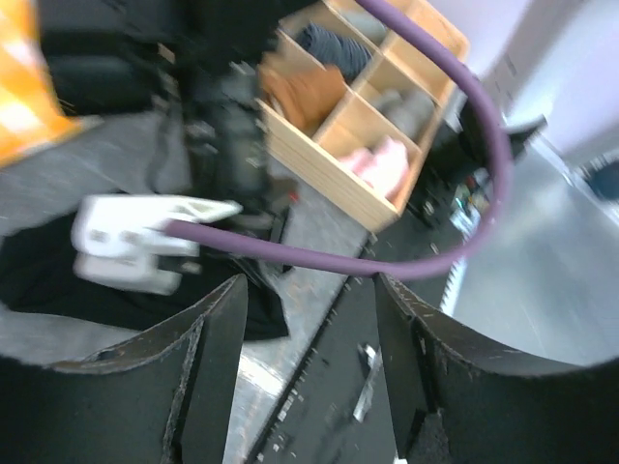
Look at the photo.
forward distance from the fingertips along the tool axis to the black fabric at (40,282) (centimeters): 6.1
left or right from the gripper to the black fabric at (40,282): left
